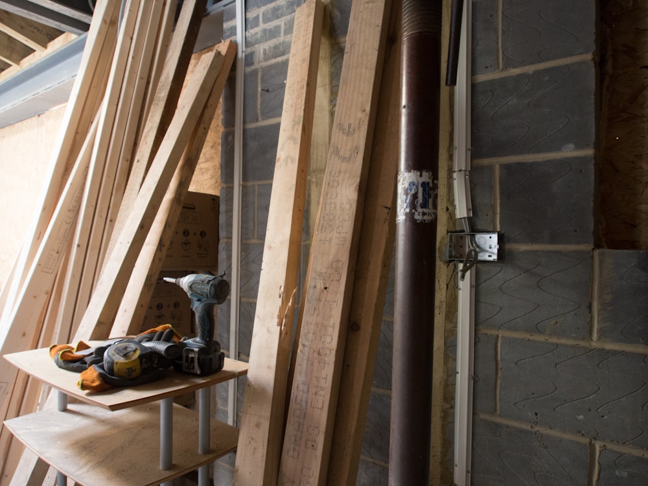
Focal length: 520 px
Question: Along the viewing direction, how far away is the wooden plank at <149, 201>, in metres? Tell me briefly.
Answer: That's 1.72 m.

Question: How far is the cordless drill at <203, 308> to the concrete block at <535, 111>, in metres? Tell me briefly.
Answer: Roughly 0.97 m in a straight line.

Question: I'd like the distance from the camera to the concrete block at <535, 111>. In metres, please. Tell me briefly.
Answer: Close to 1.29 m.

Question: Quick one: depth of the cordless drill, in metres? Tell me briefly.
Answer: Somewhere near 1.28 m.

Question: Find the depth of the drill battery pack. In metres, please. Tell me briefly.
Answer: About 1.23 m from the camera.

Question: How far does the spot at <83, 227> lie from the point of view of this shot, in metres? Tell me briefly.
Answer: Approximately 1.91 m.

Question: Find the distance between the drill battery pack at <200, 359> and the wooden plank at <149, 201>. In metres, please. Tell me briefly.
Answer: They're about 0.71 m apart.

